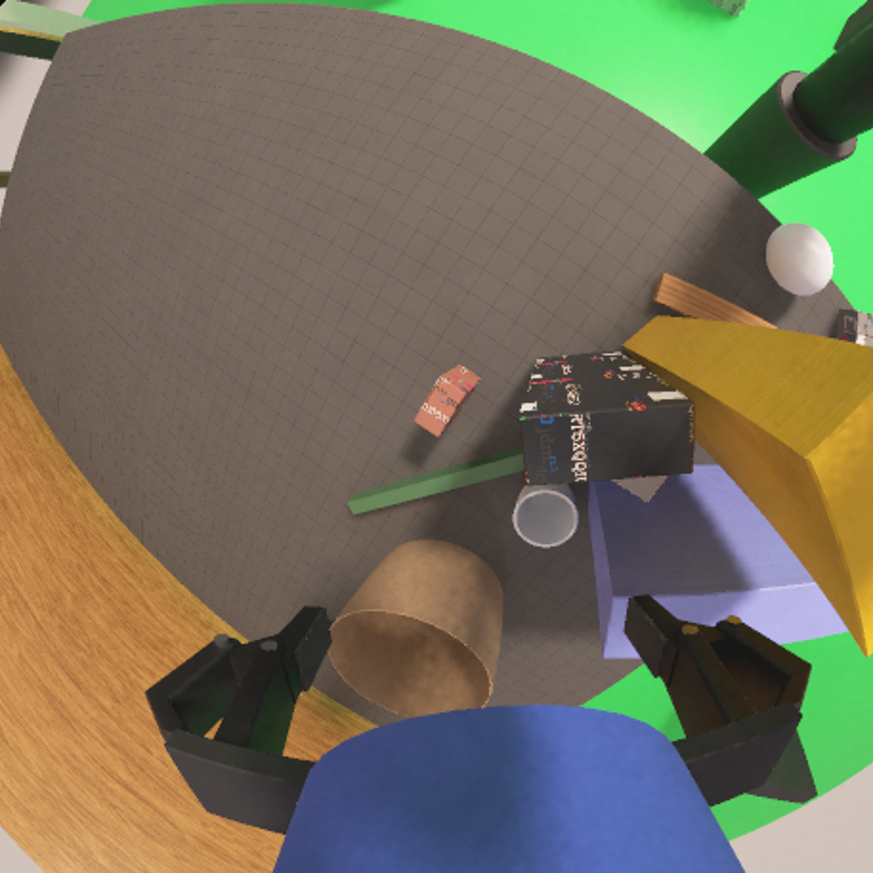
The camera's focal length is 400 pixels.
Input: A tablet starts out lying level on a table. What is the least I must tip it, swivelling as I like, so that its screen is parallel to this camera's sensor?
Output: 24°
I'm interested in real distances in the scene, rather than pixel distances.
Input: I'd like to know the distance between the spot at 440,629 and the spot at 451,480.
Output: 19.6 cm
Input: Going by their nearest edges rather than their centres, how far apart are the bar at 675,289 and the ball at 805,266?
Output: 3.1 cm
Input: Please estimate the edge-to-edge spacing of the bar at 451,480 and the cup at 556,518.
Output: 0.9 cm
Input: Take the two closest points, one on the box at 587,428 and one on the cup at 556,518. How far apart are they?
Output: 6.2 cm
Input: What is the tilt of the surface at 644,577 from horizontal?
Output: 90°
